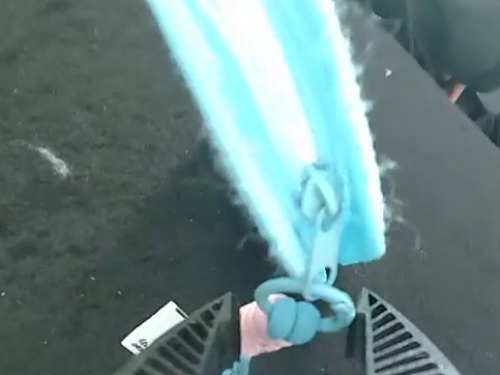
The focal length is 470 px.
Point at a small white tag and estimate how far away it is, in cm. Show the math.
Pixel: (154, 326)
Opposite edges: (127, 349), (180, 307)
Size in the image = √((180 - 127)² + (349 - 307)²) = 68 px
Physical size ≈ 3.0 cm
Depth = focal length × physical size / size in the image = 470 × 3.0 / 68 = 20.7 cm
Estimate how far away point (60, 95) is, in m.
0.258
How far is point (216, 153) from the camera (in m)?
0.280
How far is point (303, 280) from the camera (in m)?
0.124
